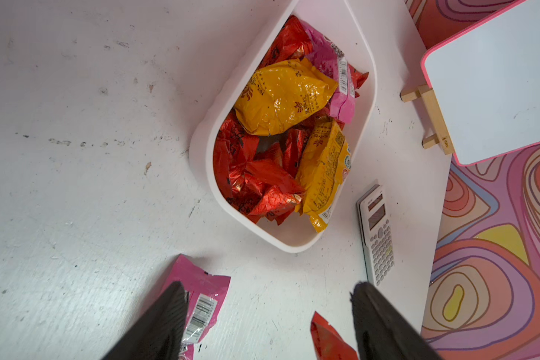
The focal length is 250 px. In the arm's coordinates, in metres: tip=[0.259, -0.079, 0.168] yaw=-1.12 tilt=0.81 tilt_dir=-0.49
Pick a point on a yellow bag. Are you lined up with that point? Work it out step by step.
Yellow bag: pixel (288, 89)
Going straight down, the gripper lands at: (150, 214)
Error right in the picture ≈ 0.102 m
Error up in the picture ≈ 0.103 m
Picture right, in the arm's axes = (cos(yaw), sin(yaw)) = (cos(-1.12), sin(-1.12)) = (0.436, -0.900)
Picture up, in the arm's axes = (-sin(yaw), cos(yaw)) = (0.900, 0.436)
Move = error right × picture right + error up × picture up = 0.102 × (0.436, -0.900) + 0.103 × (0.900, 0.436) = (0.137, -0.047) m
Target = tip + move = (0.259, -0.079) + (0.137, -0.047) = (0.396, -0.126) m
Length of the move = √(0.137² + (-0.047)²) = 0.145 m
Lined up (within 0.02 m)? 0.145 ≥ 0.02, so no
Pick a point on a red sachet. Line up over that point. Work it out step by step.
Red sachet: pixel (291, 46)
Going straight down, the gripper lands at: (150, 214)
Error right in the picture ≈ 0.128 m
Error up in the picture ≈ 0.152 m
Picture right, in the arm's axes = (cos(yaw), sin(yaw)) = (cos(-1.12), sin(-1.12)) = (0.436, -0.900)
Picture up, in the arm's axes = (-sin(yaw), cos(yaw)) = (0.900, 0.436)
Move = error right × picture right + error up × picture up = 0.128 × (0.436, -0.900) + 0.152 × (0.900, 0.436) = (0.193, -0.049) m
Target = tip + move = (0.259, -0.079) + (0.193, -0.049) = (0.452, -0.128) m
Length of the move = √(0.193² + (-0.049)²) = 0.199 m
Lined up already (within 0.02 m)? 0.199 ≥ 0.02, so no
